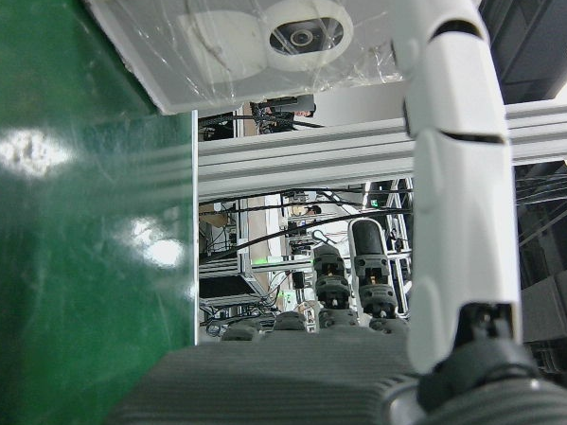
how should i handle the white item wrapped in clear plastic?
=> grip it gently and firmly, since the loose plastic could slip or snag.
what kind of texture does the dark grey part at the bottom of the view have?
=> ridged, with parallel grooves
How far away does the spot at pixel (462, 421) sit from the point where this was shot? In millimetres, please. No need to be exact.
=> 61
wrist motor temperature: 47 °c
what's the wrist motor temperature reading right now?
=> 47 °c
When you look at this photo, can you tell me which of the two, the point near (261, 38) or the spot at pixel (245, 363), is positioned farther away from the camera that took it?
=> point near (261, 38)
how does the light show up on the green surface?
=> as bright, glary reflections
